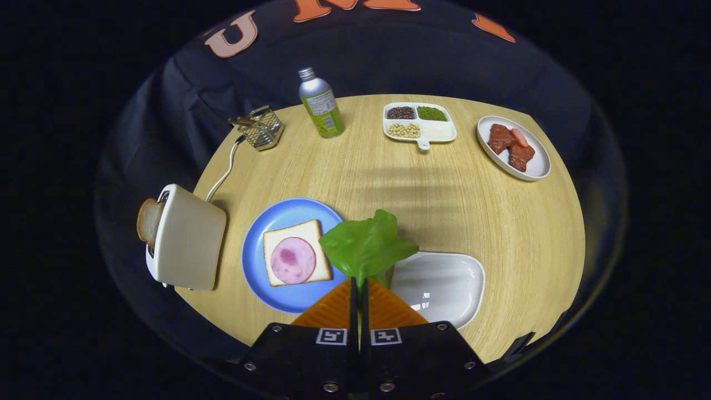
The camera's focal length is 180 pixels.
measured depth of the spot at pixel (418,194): 287 millimeters
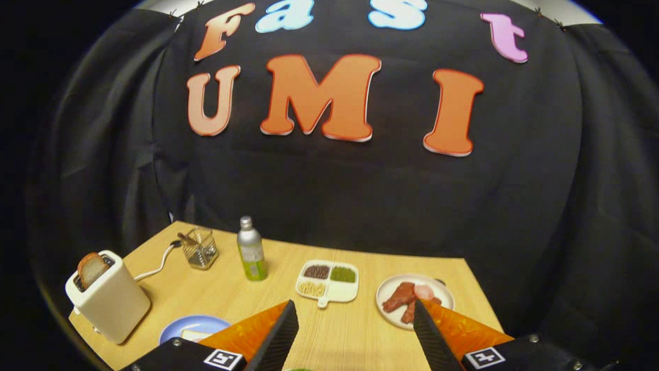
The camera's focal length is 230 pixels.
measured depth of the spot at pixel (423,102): 592 millimeters
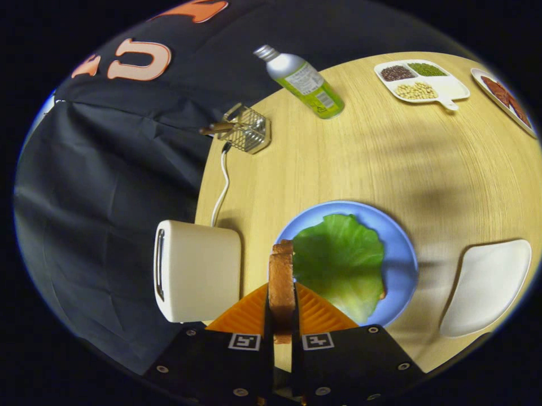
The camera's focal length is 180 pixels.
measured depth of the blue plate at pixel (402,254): 154 millimeters
